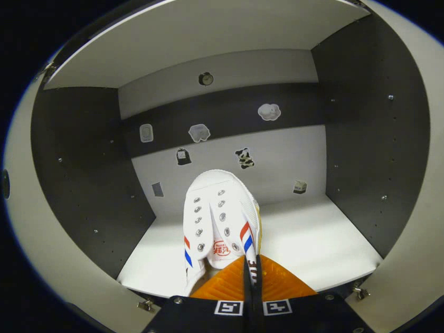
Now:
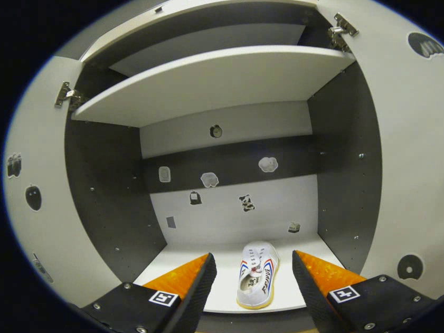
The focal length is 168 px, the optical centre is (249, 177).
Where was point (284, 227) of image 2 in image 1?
[289, 187]
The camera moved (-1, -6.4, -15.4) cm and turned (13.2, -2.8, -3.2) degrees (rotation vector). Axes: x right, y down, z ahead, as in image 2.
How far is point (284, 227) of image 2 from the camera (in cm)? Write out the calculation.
Match in image 1: (289, 187)
Lens distortion: too large to triangulate
Estimated depth ~ 49.4 cm
